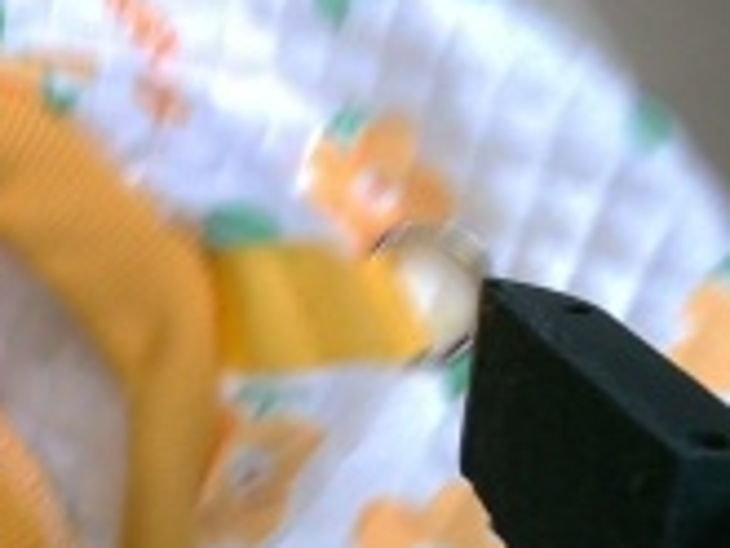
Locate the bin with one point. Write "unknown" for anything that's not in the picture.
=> unknown
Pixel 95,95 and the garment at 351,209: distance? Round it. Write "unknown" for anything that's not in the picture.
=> Roughly 5 cm in a straight line.
